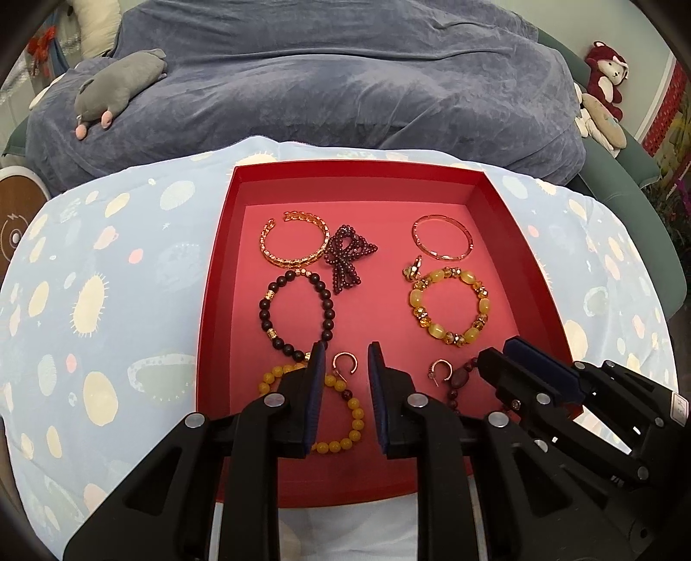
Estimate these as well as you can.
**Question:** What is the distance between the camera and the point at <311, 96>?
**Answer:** around 56.3 cm

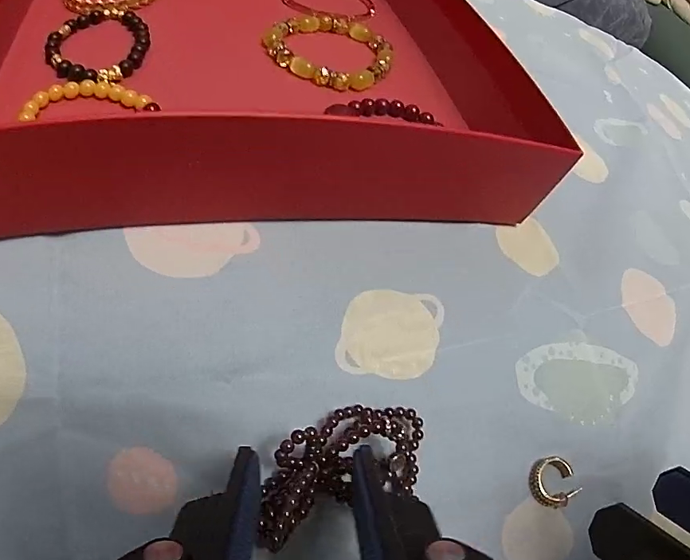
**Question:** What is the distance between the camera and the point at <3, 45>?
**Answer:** around 17.8 cm

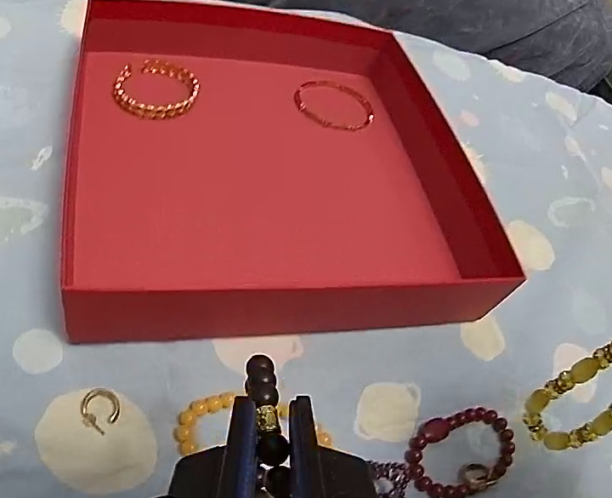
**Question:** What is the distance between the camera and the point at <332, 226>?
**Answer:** around 31.9 cm

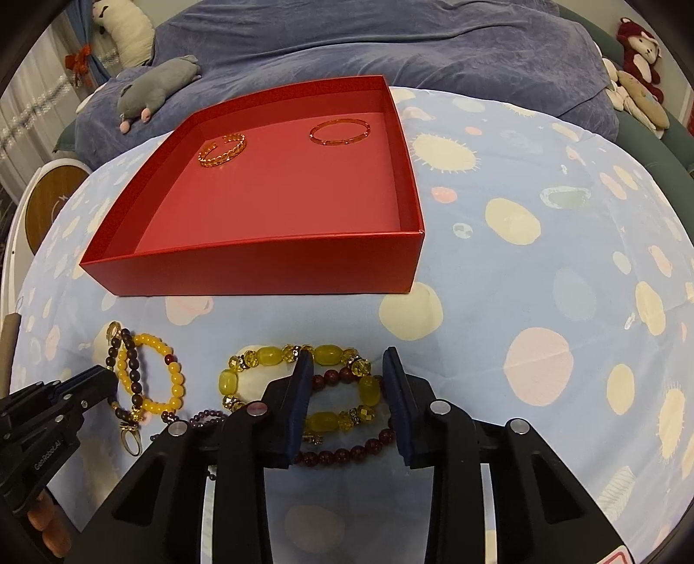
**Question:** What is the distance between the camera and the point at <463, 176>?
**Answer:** around 19.0 cm

